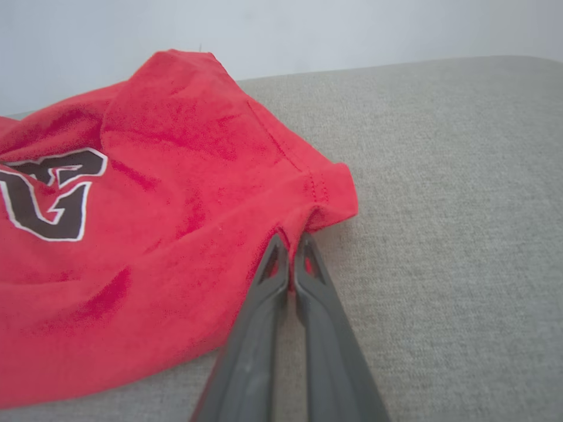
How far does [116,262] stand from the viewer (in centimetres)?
14.9

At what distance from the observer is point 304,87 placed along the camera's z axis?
0.952ft

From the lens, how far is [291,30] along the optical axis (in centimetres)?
45.4

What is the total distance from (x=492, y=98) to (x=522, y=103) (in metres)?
0.023

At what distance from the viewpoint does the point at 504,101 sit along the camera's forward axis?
0.727ft

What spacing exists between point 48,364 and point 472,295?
0.180 m

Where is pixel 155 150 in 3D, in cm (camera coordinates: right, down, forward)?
(-8.3, -4.0, 20.1)

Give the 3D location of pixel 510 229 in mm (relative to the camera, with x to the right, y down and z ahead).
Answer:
(115, 9, 131)

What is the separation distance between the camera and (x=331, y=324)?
0.065 meters

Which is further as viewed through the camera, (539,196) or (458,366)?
(539,196)

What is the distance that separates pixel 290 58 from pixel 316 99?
265 mm

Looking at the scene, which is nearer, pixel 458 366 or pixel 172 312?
pixel 458 366

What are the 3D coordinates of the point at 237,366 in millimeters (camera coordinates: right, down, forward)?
(-9, 33, 59)

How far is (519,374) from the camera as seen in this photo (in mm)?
90

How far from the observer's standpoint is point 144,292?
0.413ft

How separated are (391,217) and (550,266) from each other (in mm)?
74

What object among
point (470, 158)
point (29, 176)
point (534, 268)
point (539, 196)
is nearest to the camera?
point (534, 268)

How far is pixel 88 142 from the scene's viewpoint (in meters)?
0.217

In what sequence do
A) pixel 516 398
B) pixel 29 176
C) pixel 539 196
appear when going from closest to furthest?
1. pixel 516 398
2. pixel 539 196
3. pixel 29 176

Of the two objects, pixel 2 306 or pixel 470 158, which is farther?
pixel 470 158

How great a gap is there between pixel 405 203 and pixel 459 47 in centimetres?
44.4

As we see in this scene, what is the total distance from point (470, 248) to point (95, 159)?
0.795 feet

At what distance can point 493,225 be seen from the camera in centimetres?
13.4
